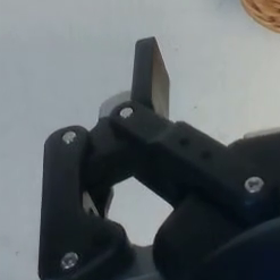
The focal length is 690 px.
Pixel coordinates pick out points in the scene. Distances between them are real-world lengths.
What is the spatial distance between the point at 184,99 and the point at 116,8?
10.0cm

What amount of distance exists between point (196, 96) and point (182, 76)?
0.078 feet

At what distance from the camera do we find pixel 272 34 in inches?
20.30

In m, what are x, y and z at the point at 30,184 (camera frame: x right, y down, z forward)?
(-0.103, 0.041, 0.659)

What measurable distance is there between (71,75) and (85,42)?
36mm

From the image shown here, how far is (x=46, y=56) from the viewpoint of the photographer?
1.813ft

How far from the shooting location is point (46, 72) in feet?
1.852

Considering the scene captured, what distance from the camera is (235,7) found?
1.650 ft

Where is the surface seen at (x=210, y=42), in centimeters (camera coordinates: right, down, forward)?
(5.4, -7.5, 52.7)

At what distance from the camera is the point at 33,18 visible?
52.9 centimetres

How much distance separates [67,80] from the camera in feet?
1.863

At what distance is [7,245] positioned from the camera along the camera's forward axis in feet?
2.380

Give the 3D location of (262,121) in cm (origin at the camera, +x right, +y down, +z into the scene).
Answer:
(10.3, -1.5, 57.6)

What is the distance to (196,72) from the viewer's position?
1.799 feet

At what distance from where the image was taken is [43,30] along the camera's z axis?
1.757ft

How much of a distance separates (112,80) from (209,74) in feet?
0.259

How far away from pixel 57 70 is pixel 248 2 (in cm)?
19.1
